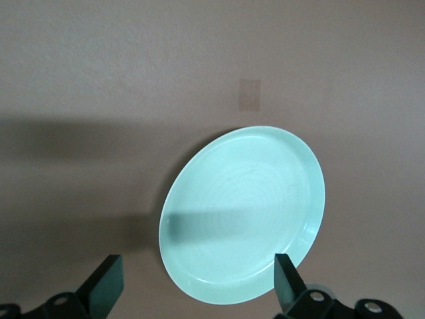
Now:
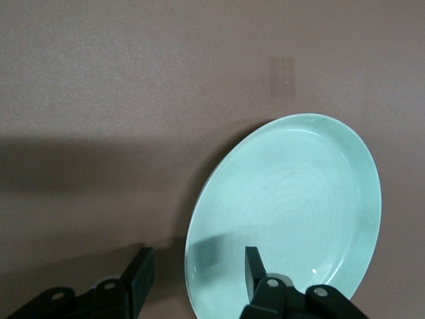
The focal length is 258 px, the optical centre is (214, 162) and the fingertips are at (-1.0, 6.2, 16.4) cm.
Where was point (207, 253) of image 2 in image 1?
[178, 224]
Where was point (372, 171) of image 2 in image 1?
[319, 177]
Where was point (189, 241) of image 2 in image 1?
[164, 214]
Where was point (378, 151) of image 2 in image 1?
[330, 157]
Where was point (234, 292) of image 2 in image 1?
[198, 257]
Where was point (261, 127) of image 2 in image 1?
[227, 133]
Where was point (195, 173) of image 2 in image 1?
[173, 164]
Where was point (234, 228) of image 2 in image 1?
[201, 208]
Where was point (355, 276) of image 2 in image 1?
[299, 255]
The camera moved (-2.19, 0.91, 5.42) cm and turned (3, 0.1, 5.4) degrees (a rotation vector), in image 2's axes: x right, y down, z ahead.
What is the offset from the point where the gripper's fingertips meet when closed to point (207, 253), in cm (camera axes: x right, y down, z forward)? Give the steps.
Match in image 1: (178, 224)
Lens distortion: small
Corrected for the turn = (178, 224) rotated by (-3, -0.1, -5.4) degrees = (184, 242)
Disparity in x = 184 - 207 = -23 px
Pixels from centre = 184 - 214 = -30 px
Depth = (focal length * move right - pixels from centre * move ahead) / disparity = (258 * (-2.19) - (-30) * 5.42) / (-23) = (-565.02 - (-162.6)) / (-23) = -402.42 / (-23) = 17.5 cm
Right of the camera = (x - centre x) * depth / focal length = (207 - 214) * 17.5 / 258 = -0.5 cm
Down from the camera = (y - centre y) * depth / focal length = (253 - 162) * 17.5 / 258 = 6.2 cm
From the fingertips = (right, down, depth) - fingertips = (-0.5, 6.2, 17.5) - (-1.0, 6.2, 16.4) = (0.5, 0.0, 1.1) cm
Would the fingertips close on that exact spot? maybe
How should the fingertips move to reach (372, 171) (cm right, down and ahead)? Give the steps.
Match in image 1: (319, 177)
Lens distortion: small
Corrected for the turn = (319, 177) rotated by (-3, -0.1, -5.4) degrees = (320, 181)
Disparity in x = 320 - 372 = -52 px
Pixels from centre = 320 - 214 = 106 px
Depth = (focal length * move right - pixels from centre * move ahead) / disparity = (258 * (-2.19) - 106 * 5.42) / (-52) = (-565.02 - 574.52) / (-52) = -1139.54 / (-52) = 21.9 cm
Right of the camera: about 13.6 cm
Down from the camera: about 0.8 cm
From the fingertips = (right, down, depth) - fingertips = (13.6, 0.8, 21.9) - (-1.0, 6.2, 16.4) = (14.6, -5.4, 5.5) cm
Would the fingertips close on that exact spot? no
